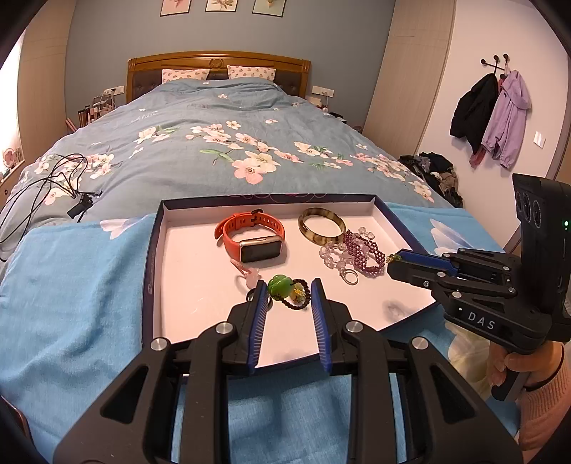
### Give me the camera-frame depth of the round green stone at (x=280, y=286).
12.2 cm from the camera.

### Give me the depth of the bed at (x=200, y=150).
47.3 cm from the camera.

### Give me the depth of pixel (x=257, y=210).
25.0 cm from the camera.

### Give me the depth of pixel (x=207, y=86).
138.9 cm from the camera.

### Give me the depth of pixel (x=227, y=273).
20.0 cm from the camera.

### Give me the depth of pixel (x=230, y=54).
147.8 cm from the camera.

